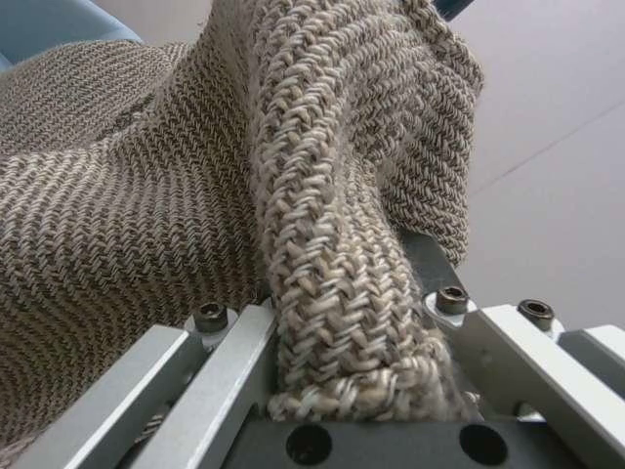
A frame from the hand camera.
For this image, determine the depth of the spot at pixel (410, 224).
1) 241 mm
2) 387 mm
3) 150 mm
3) 150 mm
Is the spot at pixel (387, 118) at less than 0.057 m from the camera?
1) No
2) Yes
1) No
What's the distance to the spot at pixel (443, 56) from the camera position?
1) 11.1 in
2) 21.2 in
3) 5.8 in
3) 5.8 in
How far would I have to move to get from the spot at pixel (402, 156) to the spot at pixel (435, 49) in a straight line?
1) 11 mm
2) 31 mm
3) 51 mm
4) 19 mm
3) 51 mm
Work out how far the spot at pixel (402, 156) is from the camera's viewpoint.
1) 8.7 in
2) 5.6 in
2) 5.6 in
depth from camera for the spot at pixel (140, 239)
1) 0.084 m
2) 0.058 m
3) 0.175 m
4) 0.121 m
4) 0.121 m
